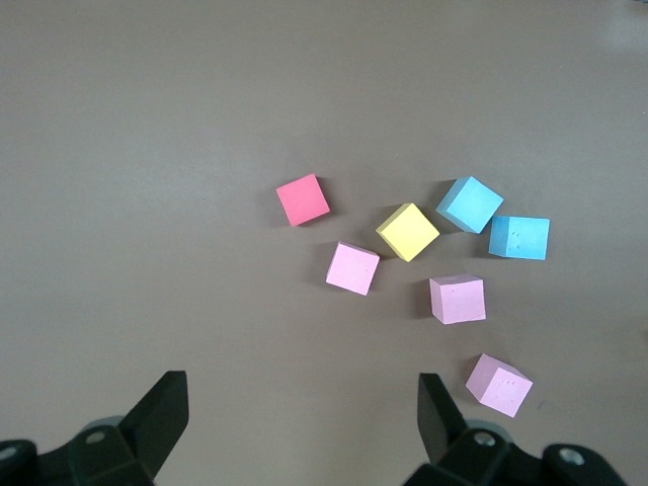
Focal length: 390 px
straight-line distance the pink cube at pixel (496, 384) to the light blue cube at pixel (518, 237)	22.4 centimetres
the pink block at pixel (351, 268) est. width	6.4 centimetres
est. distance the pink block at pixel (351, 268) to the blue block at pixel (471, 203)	19.7 centimetres
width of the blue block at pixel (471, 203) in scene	7.1 centimetres
